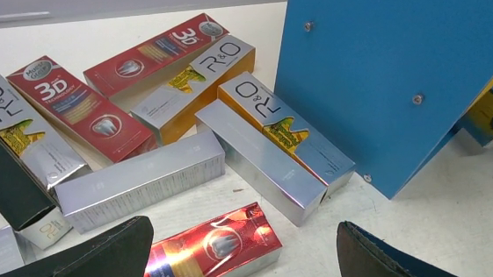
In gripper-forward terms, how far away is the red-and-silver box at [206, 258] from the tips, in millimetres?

66 mm from the fingertips.

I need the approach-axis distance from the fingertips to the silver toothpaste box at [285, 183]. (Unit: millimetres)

147 mm along the approach axis.

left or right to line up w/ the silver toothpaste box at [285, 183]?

I'd say right.

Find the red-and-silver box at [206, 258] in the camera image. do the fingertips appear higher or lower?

In the camera image, the fingertips appear higher than the red-and-silver box at [206, 258].

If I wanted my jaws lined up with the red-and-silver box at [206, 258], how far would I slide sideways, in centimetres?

Close to 3.9 cm left.

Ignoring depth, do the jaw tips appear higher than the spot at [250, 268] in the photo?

Yes.

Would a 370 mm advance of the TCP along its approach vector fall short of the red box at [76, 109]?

No

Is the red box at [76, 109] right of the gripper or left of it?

Left, judging by the image.

